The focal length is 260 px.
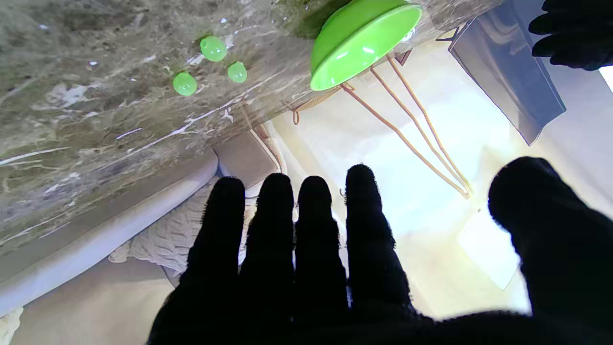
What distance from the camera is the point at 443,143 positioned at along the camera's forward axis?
0.71 metres

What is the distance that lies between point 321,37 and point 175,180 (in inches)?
14.13

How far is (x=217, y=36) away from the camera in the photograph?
8.44 inches

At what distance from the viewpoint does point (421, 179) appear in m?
0.66

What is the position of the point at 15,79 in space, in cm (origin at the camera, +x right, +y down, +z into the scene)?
(-17.0, -5.2, 14.8)

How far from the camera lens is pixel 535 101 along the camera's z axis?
33.00 inches

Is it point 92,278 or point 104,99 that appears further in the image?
point 92,278

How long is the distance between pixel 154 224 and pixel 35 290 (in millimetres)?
183

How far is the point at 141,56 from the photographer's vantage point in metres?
0.19

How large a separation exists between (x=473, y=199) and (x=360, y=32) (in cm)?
61.4

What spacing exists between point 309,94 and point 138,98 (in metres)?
0.35

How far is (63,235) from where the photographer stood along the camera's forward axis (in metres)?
0.41

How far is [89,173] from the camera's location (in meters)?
0.32

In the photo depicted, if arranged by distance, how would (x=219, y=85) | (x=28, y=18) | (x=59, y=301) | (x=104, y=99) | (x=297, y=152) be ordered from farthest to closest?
(x=297, y=152) → (x=59, y=301) → (x=219, y=85) → (x=104, y=99) → (x=28, y=18)

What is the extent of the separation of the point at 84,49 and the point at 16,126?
0.09m

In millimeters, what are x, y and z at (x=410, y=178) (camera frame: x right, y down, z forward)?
(257, 22, 654)

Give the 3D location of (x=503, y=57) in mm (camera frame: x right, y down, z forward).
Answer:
(657, -376, 868)

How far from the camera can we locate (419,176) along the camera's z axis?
2.178 ft

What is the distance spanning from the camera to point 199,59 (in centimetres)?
22.9

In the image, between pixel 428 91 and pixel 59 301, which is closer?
pixel 59 301

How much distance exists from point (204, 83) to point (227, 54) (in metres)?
0.04

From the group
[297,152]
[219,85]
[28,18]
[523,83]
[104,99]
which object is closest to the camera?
[28,18]

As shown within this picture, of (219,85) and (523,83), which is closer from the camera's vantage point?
(219,85)
